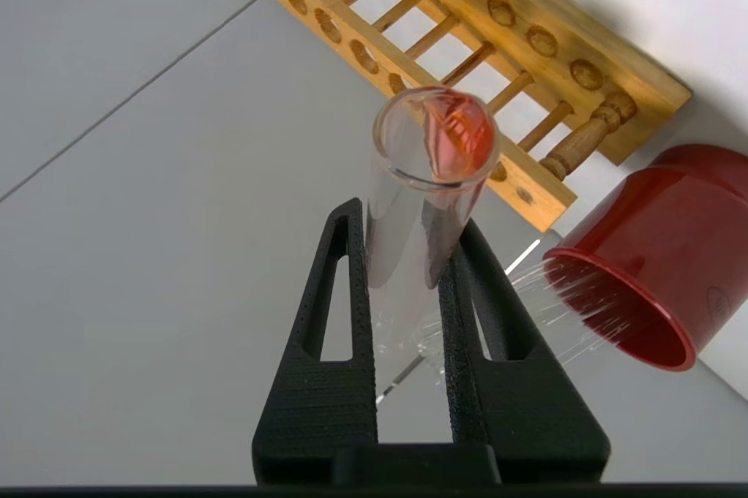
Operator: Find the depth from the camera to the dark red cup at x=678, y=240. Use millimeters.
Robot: Seen from the camera, the dark red cup at x=678, y=240 lies at a depth of 207 mm.
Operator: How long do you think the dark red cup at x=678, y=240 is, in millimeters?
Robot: The estimated length of the dark red cup at x=678, y=240 is 112 mm.
